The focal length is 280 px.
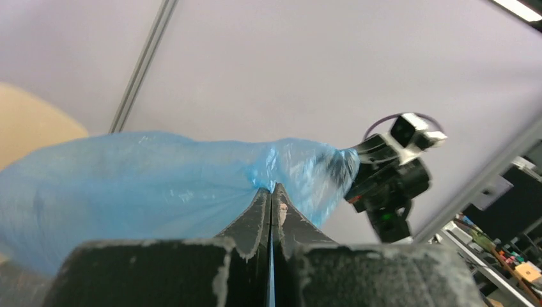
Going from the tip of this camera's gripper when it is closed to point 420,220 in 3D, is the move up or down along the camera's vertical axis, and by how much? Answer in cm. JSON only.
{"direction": "down", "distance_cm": 17.3}

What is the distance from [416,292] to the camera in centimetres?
2.9

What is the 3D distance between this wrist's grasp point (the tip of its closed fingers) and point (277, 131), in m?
0.704

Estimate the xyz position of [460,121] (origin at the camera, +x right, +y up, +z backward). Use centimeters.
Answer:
(48.4, 8.5, -71.5)

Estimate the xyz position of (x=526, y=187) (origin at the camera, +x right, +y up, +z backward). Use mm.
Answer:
(658, -86, -715)

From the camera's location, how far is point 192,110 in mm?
907

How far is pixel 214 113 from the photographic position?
0.889 metres

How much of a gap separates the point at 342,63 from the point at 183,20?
505mm

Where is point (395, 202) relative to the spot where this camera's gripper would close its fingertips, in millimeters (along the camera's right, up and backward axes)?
(205, -63, -317)

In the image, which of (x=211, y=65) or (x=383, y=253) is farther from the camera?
(x=211, y=65)

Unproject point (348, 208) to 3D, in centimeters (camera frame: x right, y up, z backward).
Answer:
(22.0, -16.3, -83.4)

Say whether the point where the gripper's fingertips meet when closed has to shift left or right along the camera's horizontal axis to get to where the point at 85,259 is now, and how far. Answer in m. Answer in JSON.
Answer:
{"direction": "left", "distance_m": 0.020}

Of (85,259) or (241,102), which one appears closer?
(85,259)

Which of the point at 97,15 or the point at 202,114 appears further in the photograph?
the point at 202,114

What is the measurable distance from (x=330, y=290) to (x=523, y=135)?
0.847m

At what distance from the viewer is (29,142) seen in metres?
0.522

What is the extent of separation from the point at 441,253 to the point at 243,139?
86.2 centimetres

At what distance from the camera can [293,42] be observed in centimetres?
78.3

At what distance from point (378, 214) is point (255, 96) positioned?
0.517 m

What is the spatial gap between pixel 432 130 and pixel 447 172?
423 millimetres

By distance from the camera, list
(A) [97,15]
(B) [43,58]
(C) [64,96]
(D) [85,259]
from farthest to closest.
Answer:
(C) [64,96] > (A) [97,15] > (B) [43,58] > (D) [85,259]

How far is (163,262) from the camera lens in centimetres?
3.1

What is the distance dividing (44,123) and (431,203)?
0.940 metres

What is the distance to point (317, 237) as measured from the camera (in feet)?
0.253

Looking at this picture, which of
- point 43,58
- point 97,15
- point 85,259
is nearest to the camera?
point 85,259

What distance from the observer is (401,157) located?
0.409 meters

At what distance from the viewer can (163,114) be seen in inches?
36.86
